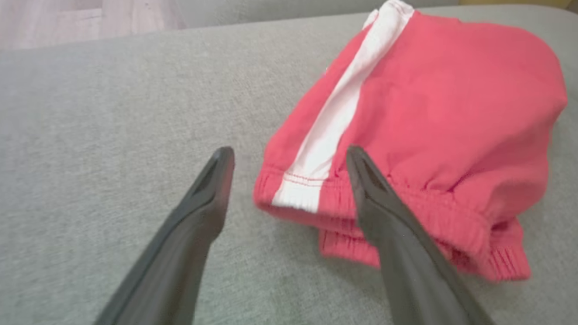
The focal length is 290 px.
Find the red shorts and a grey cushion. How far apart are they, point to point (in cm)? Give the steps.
Red shorts: pixel (440, 84), depth ≈ 22.2 cm
Grey cushion: pixel (61, 144), depth ≈ 17.2 cm
Difference across the image ≈ 26.4 cm
Depth difference = 22.2 − 17.2 = 5.0 cm
Distance = √(difference across the image² + depth difference²) = √(26.4² + 5.0²) = 26.9 cm
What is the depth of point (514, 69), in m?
0.219
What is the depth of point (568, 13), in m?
0.483
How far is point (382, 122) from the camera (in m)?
0.181
